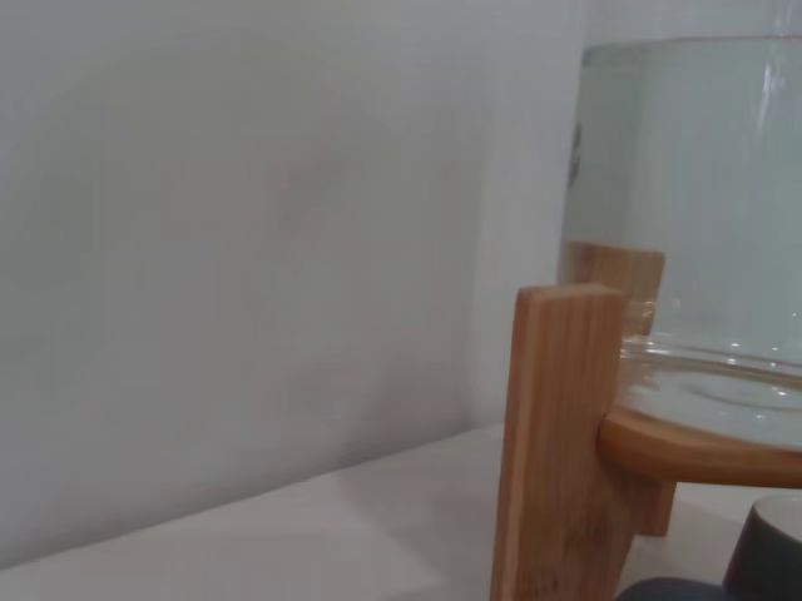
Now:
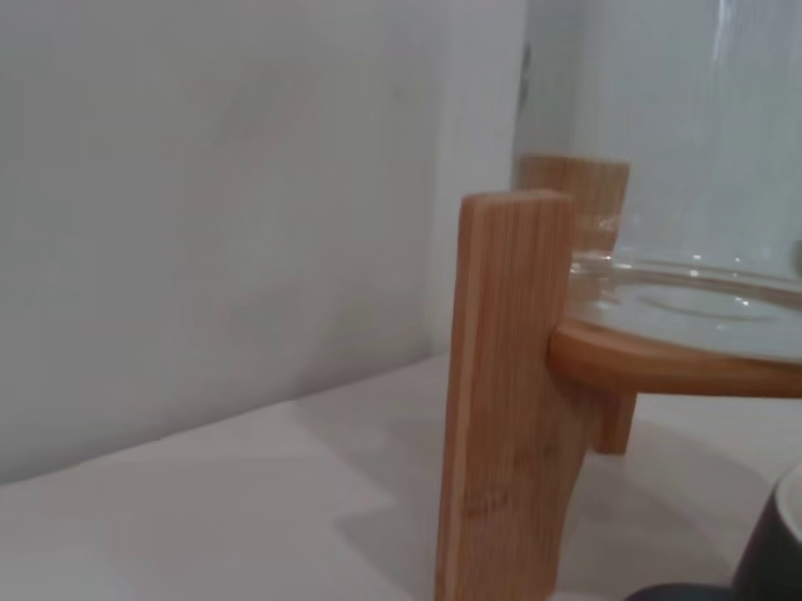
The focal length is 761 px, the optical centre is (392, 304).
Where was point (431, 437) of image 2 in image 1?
[474, 514]
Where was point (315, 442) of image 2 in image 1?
[360, 516]
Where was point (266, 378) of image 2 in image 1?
[312, 450]
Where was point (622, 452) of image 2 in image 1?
[663, 533]
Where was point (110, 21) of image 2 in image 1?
[188, 120]
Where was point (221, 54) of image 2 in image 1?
[284, 147]
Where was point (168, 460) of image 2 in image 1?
[220, 530]
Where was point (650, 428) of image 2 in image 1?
[691, 510]
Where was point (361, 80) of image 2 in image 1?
[410, 169]
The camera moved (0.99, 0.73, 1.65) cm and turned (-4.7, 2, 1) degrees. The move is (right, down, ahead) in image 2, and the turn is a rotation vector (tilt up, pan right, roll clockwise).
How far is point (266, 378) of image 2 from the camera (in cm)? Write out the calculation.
Match in image 1: (312, 450)
Lens distortion: small
With the camera's turn undone = (312, 450) rotated by (4.7, -2, -1) degrees = (288, 388)
Shift in x = 288 - 266 = 22 px
Pixels from centre = 288 - 392 = -104 px
Depth = (focal length · move right - pixels from centre · move ahead) / shift = (761 · 0.99 - (-104) · 1.65) / 22 = (753.39 - (-171.6)) / 22 = 924.99 / 22 = 42.0 cm
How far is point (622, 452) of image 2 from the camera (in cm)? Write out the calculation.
Match in image 1: (663, 533)
Lens distortion: small
With the camera's turn undone = (663, 533) rotated by (4.7, -2, -1) degrees = (631, 460)
Shift in x = 631 - 622 = 9 px, too small to triangulate
Depth by eye ≈ 37.4 cm
